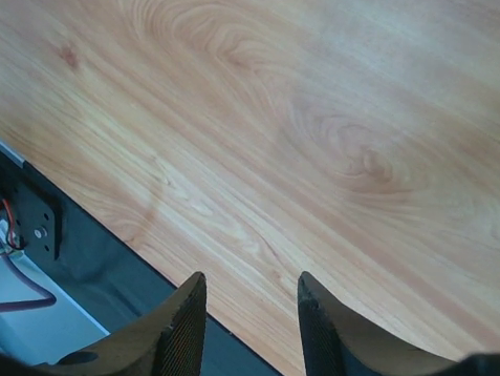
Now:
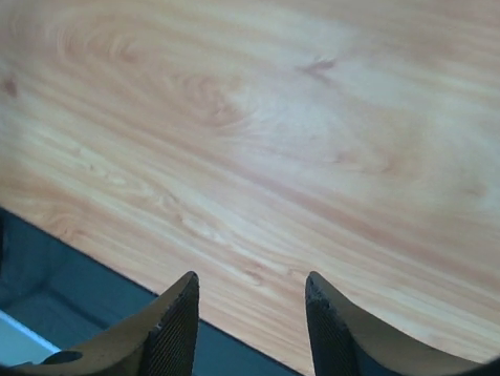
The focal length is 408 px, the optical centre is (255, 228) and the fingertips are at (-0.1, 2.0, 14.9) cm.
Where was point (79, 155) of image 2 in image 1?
[153, 165]
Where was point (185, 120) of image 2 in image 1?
[308, 167]
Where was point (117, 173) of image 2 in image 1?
[202, 201]
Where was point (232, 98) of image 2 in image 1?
[388, 163]
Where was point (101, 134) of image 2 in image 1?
[184, 149]
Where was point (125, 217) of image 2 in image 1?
[206, 251]
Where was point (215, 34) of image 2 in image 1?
[374, 61]
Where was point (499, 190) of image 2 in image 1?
out of view
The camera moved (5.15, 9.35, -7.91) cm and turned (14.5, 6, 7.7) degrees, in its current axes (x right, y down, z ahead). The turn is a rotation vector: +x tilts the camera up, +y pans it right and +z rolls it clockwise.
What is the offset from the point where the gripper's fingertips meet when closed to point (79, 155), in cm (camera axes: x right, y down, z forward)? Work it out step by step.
Match in image 1: (153, 165)
Lens distortion: small
Without the rotation = (153, 165) rotated by (-14.5, -6, -7.7) degrees = (106, 286)
Shift in y = 286 - 155 = 131 px
Pixels from centre = 286 - 228 = 58 px
Depth = (focal length * move down - pixels from centre * move ahead) / shift = (408 * 9.35 - 58 * (-7.91)) / 131 = (3814.8 - (-458.78)) / 131 = 4273.58 / 131 = 32.6 cm
Right of the camera = (x - centre x) * depth / focal length = (79 - 255) * 32.6 / 408 = -14.1 cm
Down from the camera = (y - centre y) * depth / focal length = (155 - 228) * 32.6 / 408 = -5.8 cm
From the fingertips = (right, down, depth) - fingertips = (-14.1, -5.8, 32.6) - (-0.1, 2.0, 14.9) = (-14.0, -7.8, 17.7) cm
Between the fingers? no
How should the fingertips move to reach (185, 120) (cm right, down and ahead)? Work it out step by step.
Match in image 1: (308, 167)
Lens distortion: small
Without the rotation = (308, 167) rotated by (-14.5, -6, -7.7) degrees = (263, 267)
Shift in y = 267 - 120 = 147 px
Pixels from centre = 267 - 228 = 39 px
Depth = (focal length * move down - pixels from centre * move ahead) / shift = (408 * 9.35 - 39 * (-7.91)) / 147 = (3814.8 - (-308.49)) / 147 = 4123.29 / 147 = 28.0 cm
Right of the camera = (x - centre x) * depth / focal length = (185 - 255) * 28.0 / 408 = -4.8 cm
Down from the camera = (y - centre y) * depth / focal length = (120 - 228) * 28.0 / 408 = -7.4 cm
From the fingertips = (right, down, depth) - fingertips = (-4.8, -7.4, 28.0) - (-0.1, 2.0, 14.9) = (-4.7, -9.4, 13.1) cm
Between the fingers? no
